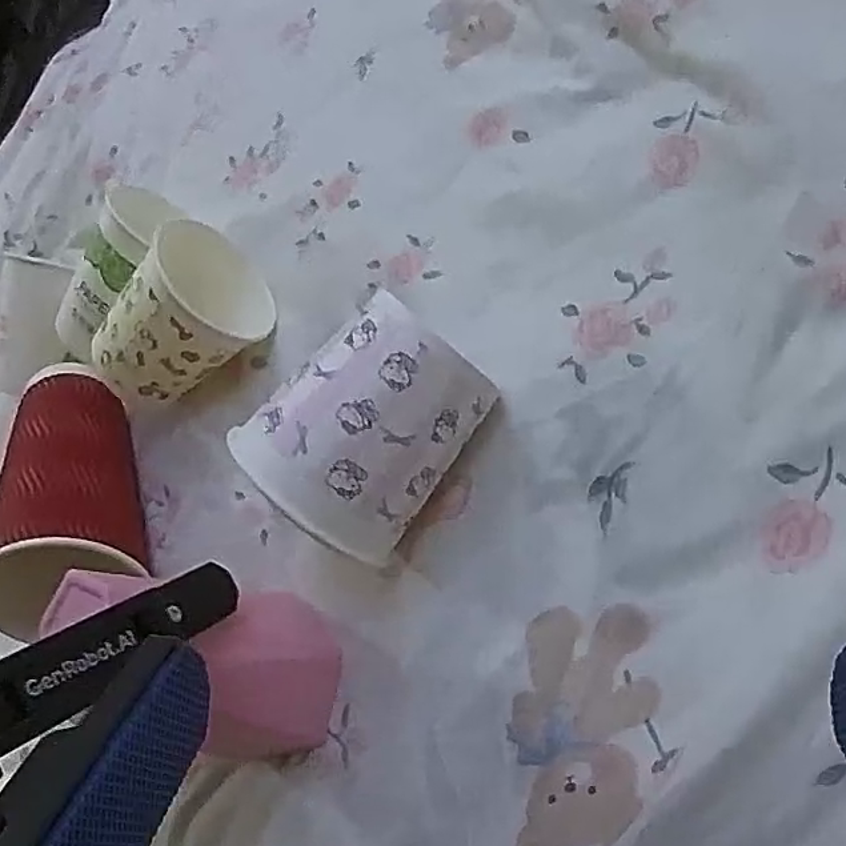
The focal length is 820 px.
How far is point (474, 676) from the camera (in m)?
0.259
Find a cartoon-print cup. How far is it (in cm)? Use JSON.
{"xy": [355, 441], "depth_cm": 24.7}
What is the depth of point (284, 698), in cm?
27.0
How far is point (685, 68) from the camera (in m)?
0.296
